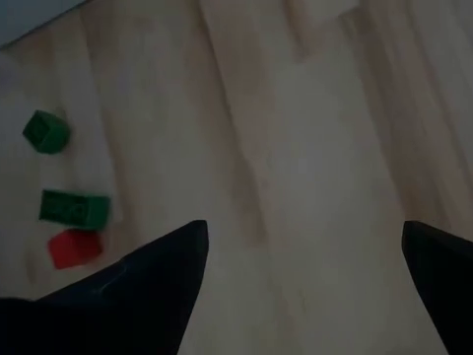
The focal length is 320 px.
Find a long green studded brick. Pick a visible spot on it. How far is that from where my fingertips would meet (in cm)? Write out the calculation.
Where the fingertips would meet: pixel (309, 233), depth ≈ 10.9 cm
Long green studded brick: pixel (74, 210), depth ≈ 30.5 cm
Ahead = object depth - fingertip depth = 30.5 - 10.9 = 19.6 cm
Right of the fingertips ≈ -20.7 cm
Down from the fingertips ≈ 1.2 cm
Total distance = √(ahead² + right² + down²) = √(19.6² + (-20.7)² + 1.2²) = 28.5 cm
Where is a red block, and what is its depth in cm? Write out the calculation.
Location: (74, 246)
Edge pixels: (71, 230), (78, 265)
Size in the image = √((78 - 71)² + (265 - 230)²) = 36 px
True size ≈ 3.3 cm
Depth = focal length · true size / size in the image = 320 · 3.3 / 36 = 29.3 cm
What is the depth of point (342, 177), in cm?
25.6
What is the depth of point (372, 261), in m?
0.244
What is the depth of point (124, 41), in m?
0.330
